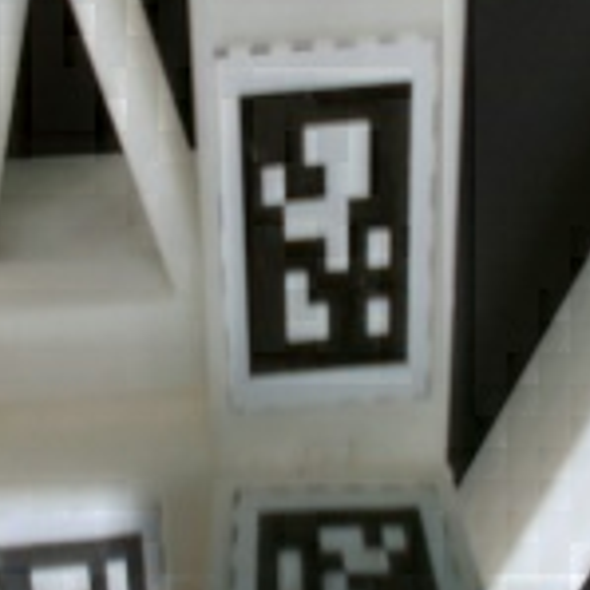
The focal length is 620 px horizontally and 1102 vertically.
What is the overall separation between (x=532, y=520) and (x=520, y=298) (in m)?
0.041

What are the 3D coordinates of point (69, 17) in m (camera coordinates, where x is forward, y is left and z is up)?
(0.161, 0.058, 0.040)

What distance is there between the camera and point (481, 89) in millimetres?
174

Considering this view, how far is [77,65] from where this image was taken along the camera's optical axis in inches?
6.44

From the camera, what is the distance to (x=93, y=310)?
75mm

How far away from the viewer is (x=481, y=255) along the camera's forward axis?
0.601 ft

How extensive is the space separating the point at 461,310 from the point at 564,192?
34 mm

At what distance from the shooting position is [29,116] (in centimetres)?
16.6

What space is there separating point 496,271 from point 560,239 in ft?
0.061

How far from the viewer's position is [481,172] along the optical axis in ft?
0.586

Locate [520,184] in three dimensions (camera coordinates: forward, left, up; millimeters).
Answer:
(180, -65, 18)

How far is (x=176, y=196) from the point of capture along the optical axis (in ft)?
0.268

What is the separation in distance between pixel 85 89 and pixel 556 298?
0.138 metres

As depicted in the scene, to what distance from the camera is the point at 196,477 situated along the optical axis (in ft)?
0.238

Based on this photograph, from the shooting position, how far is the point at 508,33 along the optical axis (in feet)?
0.562

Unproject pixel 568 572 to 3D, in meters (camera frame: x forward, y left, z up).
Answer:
(0.162, -0.071, -0.040)
